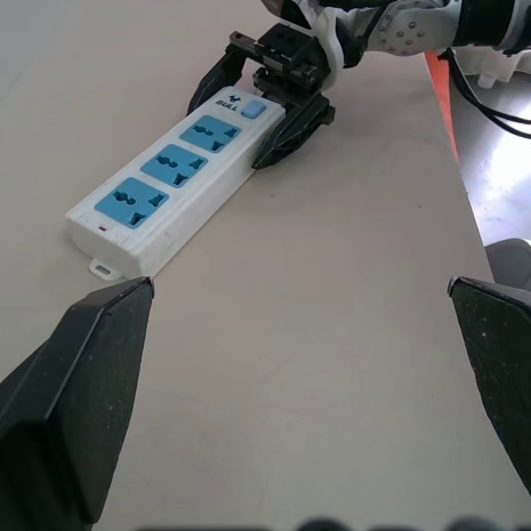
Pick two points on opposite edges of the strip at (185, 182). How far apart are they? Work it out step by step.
Actual size ≈ 6.5 cm
Opposite edges: (150, 146), (214, 212)
Apparent size = √((214 - 150)² + (212 - 146)²) = 92 px
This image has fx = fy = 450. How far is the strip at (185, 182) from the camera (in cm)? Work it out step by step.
Depth = focal length × actual size / apparent size = 450 × 6.5 / 92 = 31.8 cm
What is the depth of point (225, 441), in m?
0.218
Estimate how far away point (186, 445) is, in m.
0.217
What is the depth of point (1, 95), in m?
0.407
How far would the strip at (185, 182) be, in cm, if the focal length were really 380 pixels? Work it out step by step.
Depth = focal length × actual size / apparent size = 380 × 6.5 / 92 = 26.8 cm
